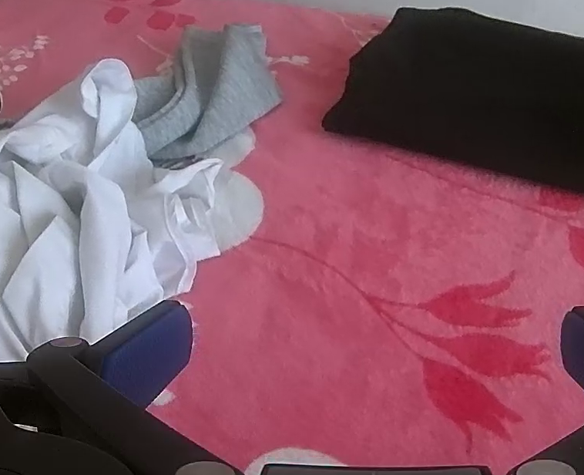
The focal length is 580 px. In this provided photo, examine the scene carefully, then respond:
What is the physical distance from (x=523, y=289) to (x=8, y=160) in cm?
39.0

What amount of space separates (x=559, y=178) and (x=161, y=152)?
14.44 inches

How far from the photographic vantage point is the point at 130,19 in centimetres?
74.5

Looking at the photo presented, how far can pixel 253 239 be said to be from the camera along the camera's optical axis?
0.473 metres

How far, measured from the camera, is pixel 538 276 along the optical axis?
416mm

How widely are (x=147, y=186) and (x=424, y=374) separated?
27.1 centimetres

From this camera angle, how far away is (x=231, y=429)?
1.214 feet

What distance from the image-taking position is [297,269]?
44.8 centimetres

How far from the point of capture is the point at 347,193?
494mm

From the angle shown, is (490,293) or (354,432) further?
(490,293)

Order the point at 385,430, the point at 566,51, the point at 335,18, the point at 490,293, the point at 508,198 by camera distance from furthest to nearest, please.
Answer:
the point at 335,18 → the point at 566,51 → the point at 508,198 → the point at 490,293 → the point at 385,430

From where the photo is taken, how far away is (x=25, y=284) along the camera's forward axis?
0.327m

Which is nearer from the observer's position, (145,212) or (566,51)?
(145,212)

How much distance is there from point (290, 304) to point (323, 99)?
9.64 inches

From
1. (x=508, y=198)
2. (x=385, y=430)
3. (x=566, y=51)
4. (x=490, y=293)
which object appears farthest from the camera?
(x=566, y=51)

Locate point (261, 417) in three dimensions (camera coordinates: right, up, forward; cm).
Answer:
(-2.3, -12.0, 37.3)

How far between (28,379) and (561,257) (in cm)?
42.2

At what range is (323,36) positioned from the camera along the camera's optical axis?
0.667 metres

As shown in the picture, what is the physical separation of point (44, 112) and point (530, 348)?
45.0 centimetres

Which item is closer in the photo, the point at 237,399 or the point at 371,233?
the point at 237,399

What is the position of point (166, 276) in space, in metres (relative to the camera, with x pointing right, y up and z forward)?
(-0.098, -0.031, 0.443)

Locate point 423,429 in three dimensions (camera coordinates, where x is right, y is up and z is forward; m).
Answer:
(0.082, -0.127, 0.356)

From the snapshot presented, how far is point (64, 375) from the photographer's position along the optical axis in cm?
8.7
